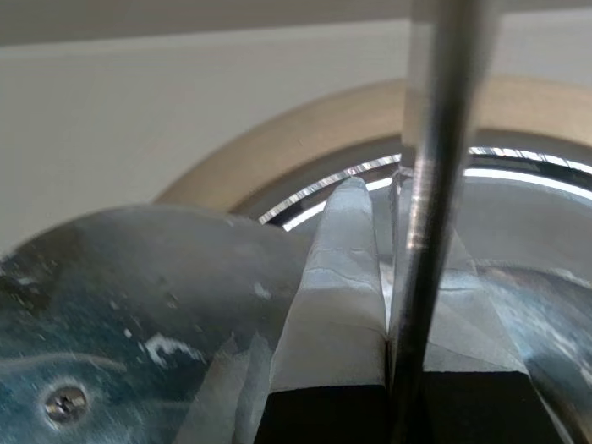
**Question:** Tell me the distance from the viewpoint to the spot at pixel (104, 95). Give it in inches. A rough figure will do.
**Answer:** 10 in

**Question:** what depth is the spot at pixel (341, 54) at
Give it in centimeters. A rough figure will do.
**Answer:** 25 cm

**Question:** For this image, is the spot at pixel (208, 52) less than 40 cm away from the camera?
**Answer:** yep

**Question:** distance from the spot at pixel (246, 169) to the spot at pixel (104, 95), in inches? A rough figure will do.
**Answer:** 3 in

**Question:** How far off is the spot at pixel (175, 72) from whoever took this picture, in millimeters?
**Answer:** 257 mm

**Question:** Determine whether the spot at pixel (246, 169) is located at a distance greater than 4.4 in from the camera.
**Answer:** yep

